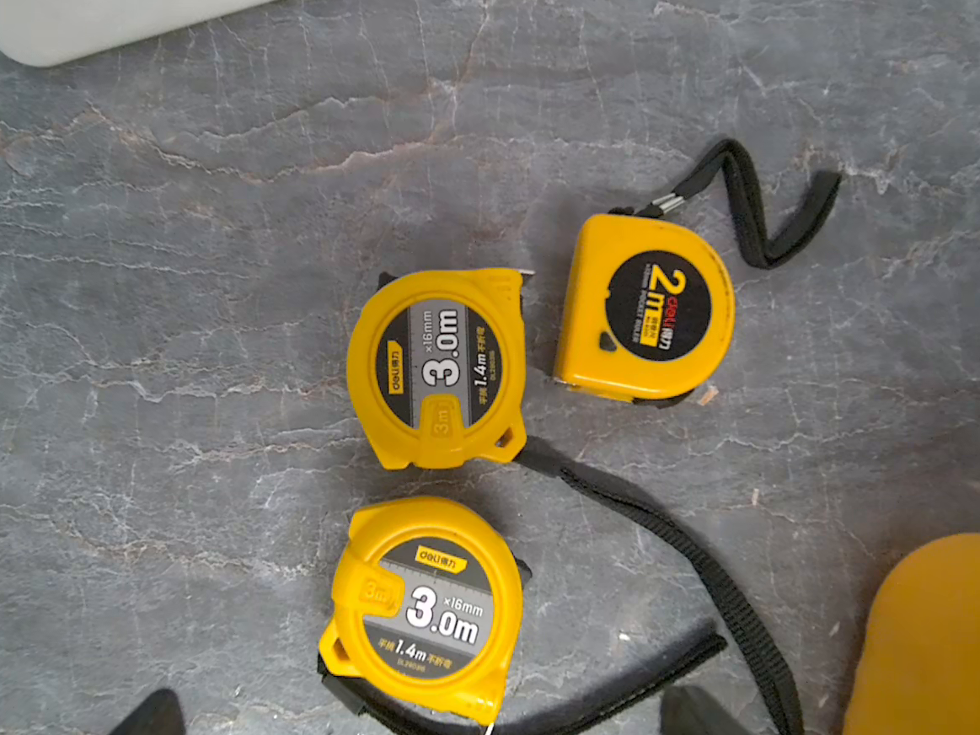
**how wide would u say the yellow tape measure at (422, 630) is
Answer in cm. Roughly is fine. Write numbers in words.**
Six centimetres

**For this image, determine the depth of the yellow tape measure at (422, 630). Answer in cm. Roughly is fine. Write numbers in words.**
Seventeen centimetres

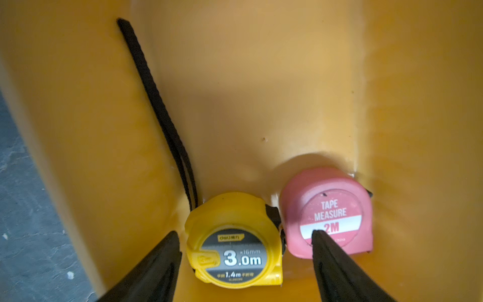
**how wide would u say the rounded yellow plastic tape measure at (234, 251) is
Answer in cm. Roughly is fine. Write numbers in words.**
Six centimetres

**For this image, determine the depth of the shallow yellow-orange plastic storage box at (294, 85). Answer in cm. Roughly is fine. Write numbers in words.**
Eleven centimetres

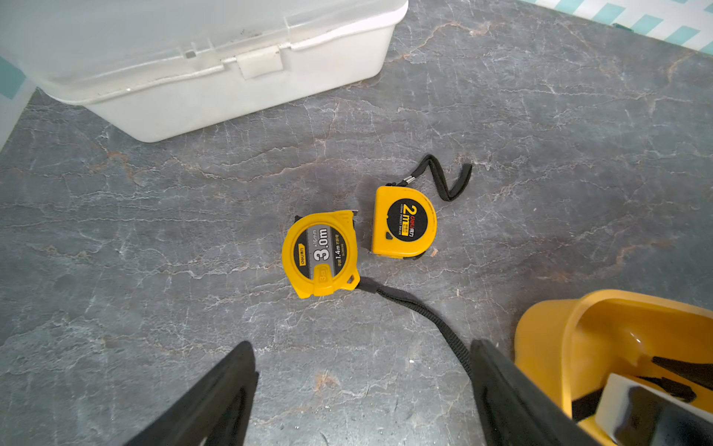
**For this image, determine the depth of the storage box at (169, 67). Answer in cm. Roughly is fine. Write numbers in words.**
Sixteen centimetres

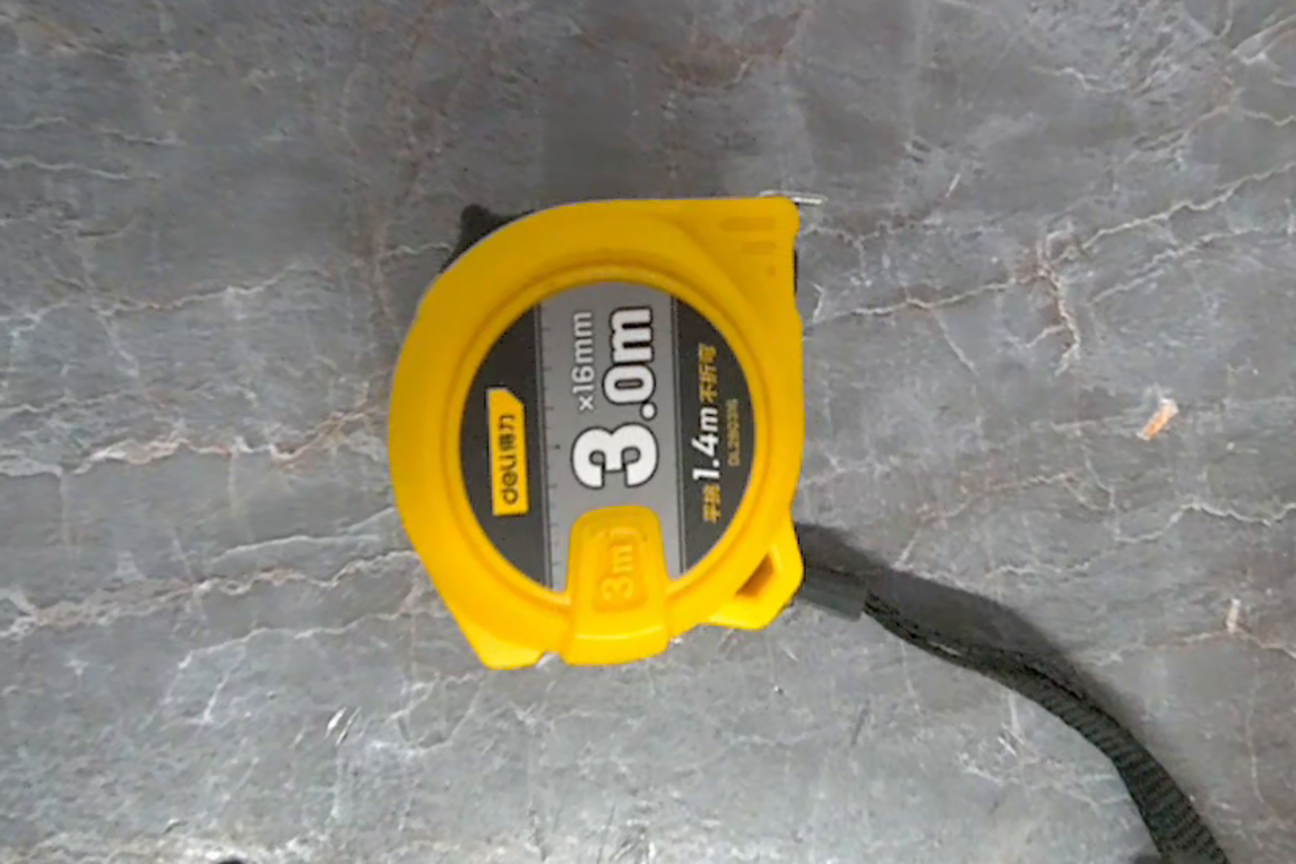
**For this image, determine the depth of the glossy yellow tape measure at (595, 390). Answer in cm. Roughly is fine. Write numbers in words.**
Fourteen centimetres

